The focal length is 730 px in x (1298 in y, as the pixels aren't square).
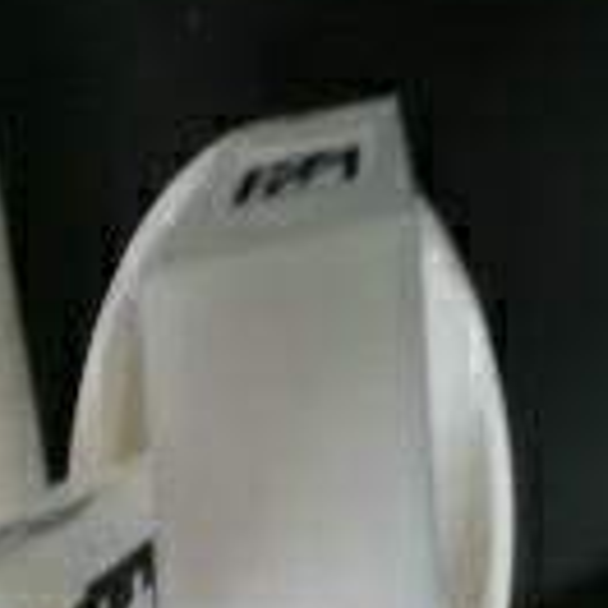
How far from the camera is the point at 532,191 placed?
18.5cm

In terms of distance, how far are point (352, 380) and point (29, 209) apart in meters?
0.143

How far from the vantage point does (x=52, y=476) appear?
0.677 ft

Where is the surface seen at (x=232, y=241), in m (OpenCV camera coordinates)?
(-0.009, -0.004, 0.093)

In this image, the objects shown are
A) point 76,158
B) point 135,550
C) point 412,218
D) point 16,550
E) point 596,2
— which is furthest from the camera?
point 76,158

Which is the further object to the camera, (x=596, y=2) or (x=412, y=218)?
(x=596, y=2)

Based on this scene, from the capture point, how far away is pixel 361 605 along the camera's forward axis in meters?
0.088

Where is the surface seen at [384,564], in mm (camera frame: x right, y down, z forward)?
(10, 18, 88)

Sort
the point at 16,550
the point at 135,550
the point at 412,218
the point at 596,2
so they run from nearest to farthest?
the point at 412,218, the point at 16,550, the point at 135,550, the point at 596,2

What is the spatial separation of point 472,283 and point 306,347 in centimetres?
10.9

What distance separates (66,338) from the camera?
0.672 ft

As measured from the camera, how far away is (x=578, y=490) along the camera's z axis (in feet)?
0.610

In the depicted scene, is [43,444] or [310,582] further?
[43,444]

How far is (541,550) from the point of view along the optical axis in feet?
0.615

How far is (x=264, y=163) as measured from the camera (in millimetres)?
129

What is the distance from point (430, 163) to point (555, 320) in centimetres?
4.0

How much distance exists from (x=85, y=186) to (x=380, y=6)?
0.084 meters

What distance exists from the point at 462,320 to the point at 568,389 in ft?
0.149

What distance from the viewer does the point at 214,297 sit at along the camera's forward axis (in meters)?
0.090

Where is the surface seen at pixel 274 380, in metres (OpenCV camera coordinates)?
(-0.004, 0.005, 0.089)

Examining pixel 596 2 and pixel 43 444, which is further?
pixel 43 444

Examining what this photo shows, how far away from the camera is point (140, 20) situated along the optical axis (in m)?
0.199
